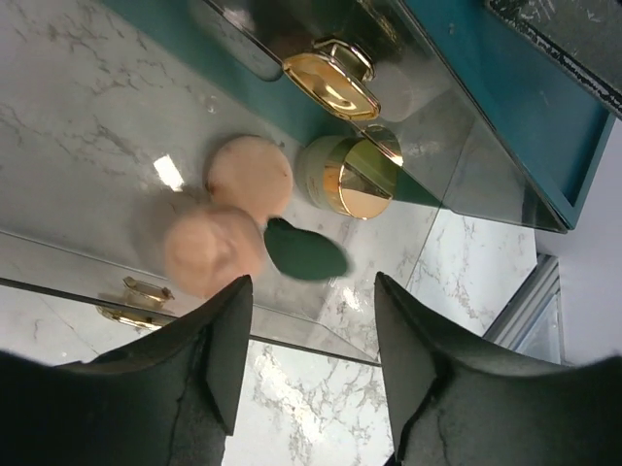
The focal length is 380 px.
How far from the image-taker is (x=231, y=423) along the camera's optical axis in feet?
0.371

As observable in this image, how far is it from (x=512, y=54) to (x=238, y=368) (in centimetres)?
15.6

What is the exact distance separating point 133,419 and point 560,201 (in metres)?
0.212

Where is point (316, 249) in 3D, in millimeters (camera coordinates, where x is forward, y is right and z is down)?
(295, 0, 11)

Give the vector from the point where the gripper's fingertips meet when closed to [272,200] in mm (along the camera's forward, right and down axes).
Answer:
(103, -27, -41)

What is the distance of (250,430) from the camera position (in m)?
0.307

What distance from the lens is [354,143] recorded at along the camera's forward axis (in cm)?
24.9

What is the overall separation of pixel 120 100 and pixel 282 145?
0.107m

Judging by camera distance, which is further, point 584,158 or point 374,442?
point 374,442

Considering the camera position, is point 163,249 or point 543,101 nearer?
point 543,101

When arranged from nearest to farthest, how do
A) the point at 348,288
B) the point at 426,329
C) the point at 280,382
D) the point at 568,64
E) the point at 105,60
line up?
the point at 426,329, the point at 568,64, the point at 105,60, the point at 280,382, the point at 348,288

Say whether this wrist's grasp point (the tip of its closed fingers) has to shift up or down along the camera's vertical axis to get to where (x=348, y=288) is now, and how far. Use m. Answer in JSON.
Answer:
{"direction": "down", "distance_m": 0.030}

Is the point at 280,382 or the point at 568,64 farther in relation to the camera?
the point at 280,382

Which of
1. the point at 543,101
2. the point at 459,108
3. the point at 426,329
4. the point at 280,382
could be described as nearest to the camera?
the point at 426,329

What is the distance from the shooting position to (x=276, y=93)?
258mm

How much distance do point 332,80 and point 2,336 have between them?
8.16 inches

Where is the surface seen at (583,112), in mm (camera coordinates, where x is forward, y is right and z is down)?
(202, 143, -66)

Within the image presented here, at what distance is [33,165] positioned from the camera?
18.7 centimetres

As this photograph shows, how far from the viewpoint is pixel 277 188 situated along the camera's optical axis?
25.2cm

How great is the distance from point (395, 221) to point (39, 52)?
11.38 inches

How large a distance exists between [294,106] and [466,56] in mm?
157

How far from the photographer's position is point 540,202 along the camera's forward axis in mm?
193

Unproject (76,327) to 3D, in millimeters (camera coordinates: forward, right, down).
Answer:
(214, -136, 53)

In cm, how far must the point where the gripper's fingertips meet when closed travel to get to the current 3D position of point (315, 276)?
16.1

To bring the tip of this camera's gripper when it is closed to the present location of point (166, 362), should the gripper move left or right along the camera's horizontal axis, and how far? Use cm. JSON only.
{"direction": "left", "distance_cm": 2.5}

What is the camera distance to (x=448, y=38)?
0.121m

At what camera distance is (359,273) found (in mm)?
350
